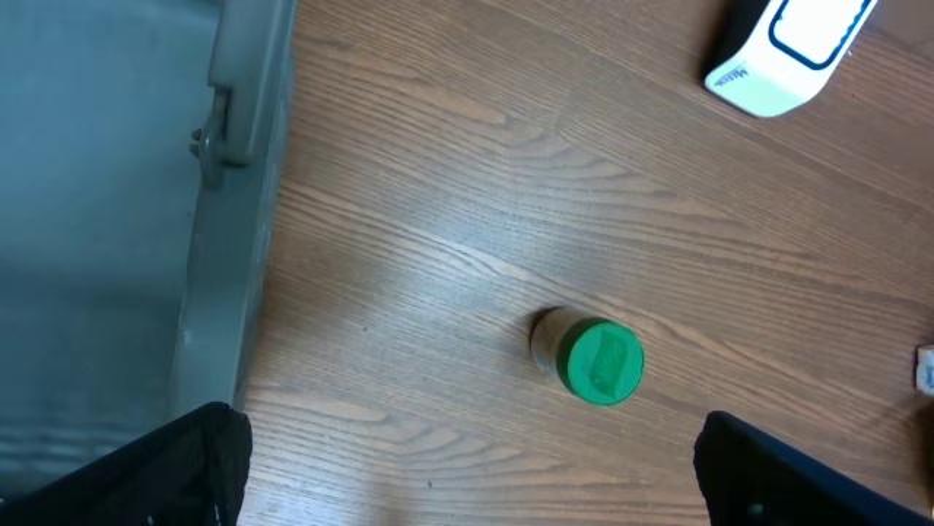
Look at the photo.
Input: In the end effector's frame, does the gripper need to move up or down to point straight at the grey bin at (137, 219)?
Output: down
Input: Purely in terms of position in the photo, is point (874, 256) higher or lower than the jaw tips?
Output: higher
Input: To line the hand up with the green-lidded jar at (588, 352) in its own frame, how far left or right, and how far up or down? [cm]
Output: right by 9.1 cm, down by 14.7 cm
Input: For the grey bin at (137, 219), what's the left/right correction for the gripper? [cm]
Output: left by 25.3 cm
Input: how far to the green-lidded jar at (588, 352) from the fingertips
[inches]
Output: 11.1 in
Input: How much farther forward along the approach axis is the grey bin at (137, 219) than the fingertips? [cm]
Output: 26.6 cm
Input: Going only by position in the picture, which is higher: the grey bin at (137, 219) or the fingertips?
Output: the grey bin at (137, 219)
